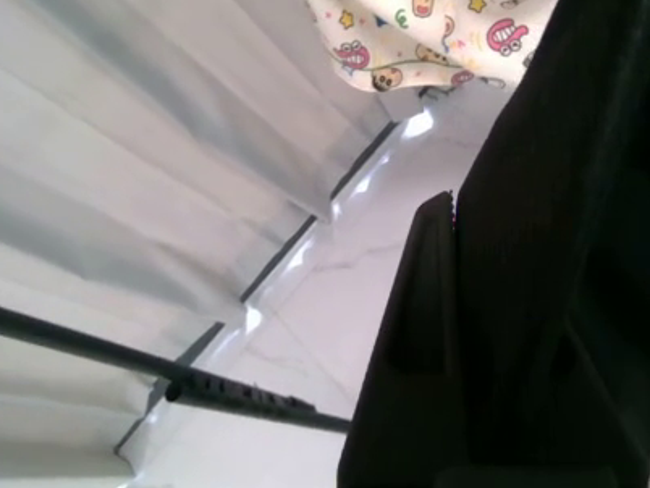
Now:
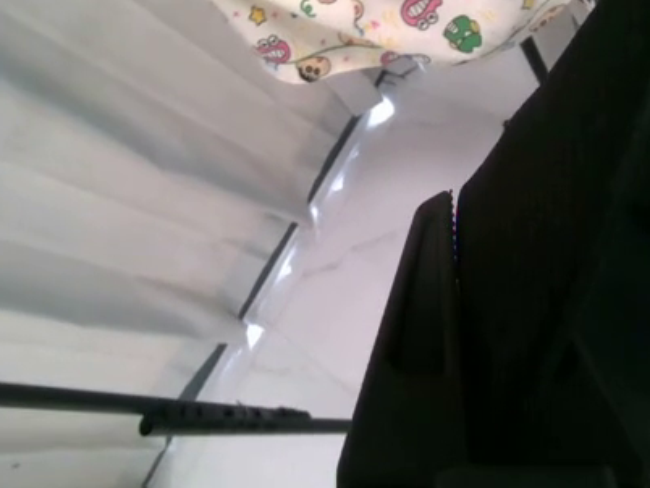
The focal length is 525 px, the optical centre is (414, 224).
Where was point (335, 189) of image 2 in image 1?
[360, 191]
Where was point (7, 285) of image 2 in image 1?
[30, 226]
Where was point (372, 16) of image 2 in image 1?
[460, 36]
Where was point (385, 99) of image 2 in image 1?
[425, 111]
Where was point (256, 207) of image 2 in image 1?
[281, 194]
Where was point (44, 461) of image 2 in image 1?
[26, 407]
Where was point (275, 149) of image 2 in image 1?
[310, 141]
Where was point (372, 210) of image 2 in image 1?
[394, 218]
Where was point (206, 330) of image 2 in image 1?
[207, 306]
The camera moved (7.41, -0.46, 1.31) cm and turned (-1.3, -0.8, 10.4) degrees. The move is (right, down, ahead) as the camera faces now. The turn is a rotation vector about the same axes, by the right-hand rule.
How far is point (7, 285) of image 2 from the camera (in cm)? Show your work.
In image 1: (30, 226)
Lens distortion: too large to triangulate
Depth by eye ~ 106.9 cm
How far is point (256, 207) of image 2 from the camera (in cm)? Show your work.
In image 1: (281, 194)
Lens distortion: small
Corrected for the turn = (281, 194) rotated by (1.3, 0.8, -10.4) degrees = (284, 206)
Shift in x = 284 - 256 = 28 px
Pixels from centre = 284 - 414 = -130 px
Depth = (focal length * move right - pixels from centre * move ahead) / shift = (525 * 7.41 - (-130) * 1.31) / 28 = (3890.25 - (-170.3)) / 28 = 4060.55 / 28 = 145.0 cm
